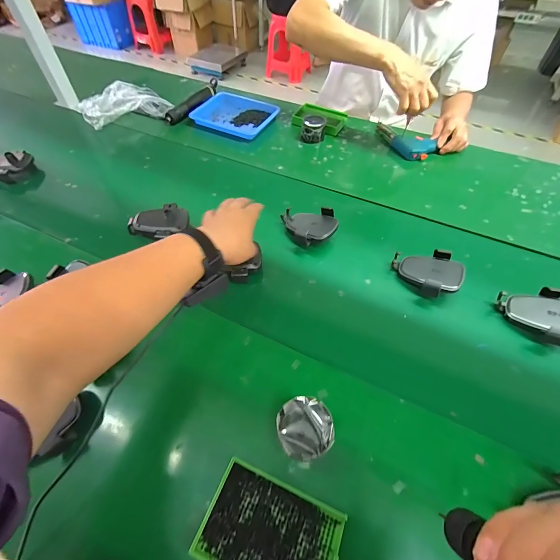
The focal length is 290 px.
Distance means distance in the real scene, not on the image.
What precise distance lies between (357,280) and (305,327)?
13.3cm

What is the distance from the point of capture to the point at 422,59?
84.1cm

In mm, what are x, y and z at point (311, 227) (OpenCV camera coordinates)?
(61, -102, 564)

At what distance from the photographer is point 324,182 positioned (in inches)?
27.86

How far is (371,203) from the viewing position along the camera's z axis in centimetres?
67.5

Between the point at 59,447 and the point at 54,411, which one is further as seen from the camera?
the point at 59,447

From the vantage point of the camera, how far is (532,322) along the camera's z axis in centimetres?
45.8

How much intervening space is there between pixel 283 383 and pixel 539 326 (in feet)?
1.324

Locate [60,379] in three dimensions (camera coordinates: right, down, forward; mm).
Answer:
(-178, 80, 236)

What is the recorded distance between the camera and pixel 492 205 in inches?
25.30

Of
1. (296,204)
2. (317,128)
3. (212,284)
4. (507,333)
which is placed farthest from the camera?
(317,128)

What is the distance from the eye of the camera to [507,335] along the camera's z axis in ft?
1.534

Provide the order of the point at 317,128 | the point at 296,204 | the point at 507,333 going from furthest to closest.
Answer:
1. the point at 317,128
2. the point at 296,204
3. the point at 507,333

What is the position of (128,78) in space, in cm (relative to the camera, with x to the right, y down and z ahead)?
(-51.7, -68.7, 99.6)

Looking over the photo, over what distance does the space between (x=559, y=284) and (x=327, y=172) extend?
0.512 m

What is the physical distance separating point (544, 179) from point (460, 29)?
0.459 metres

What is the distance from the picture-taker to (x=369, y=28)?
79.0 centimetres

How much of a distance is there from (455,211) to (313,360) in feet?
1.561

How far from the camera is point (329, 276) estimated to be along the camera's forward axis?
1.755 ft

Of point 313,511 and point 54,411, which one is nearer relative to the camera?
point 54,411

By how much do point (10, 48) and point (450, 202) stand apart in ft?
5.650

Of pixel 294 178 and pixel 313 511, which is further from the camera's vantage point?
pixel 294 178

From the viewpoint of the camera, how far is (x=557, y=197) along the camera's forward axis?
0.658 meters
